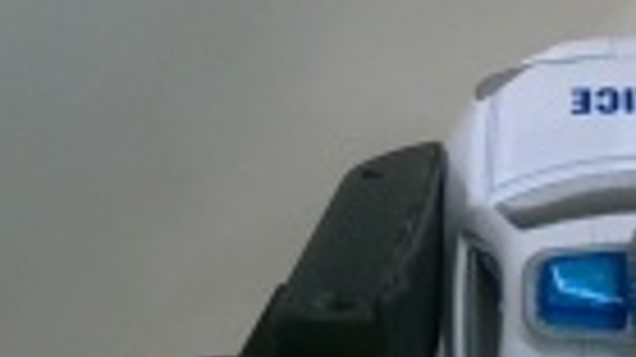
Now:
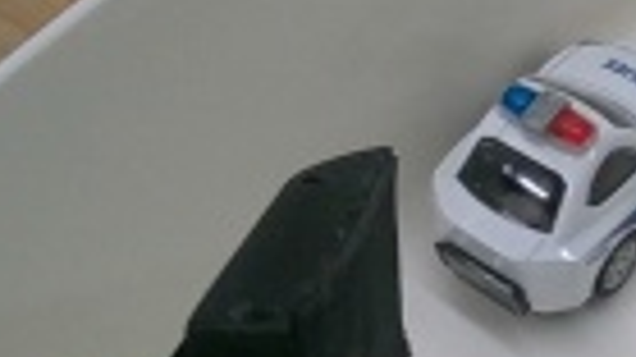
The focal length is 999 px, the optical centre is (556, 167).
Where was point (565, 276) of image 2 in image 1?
out of view
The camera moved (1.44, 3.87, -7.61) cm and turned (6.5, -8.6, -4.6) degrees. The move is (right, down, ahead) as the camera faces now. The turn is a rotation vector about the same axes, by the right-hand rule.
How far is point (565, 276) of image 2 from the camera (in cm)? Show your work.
Match in image 1: out of view, so can't triangulate
Depth by eye ≈ 19.5 cm
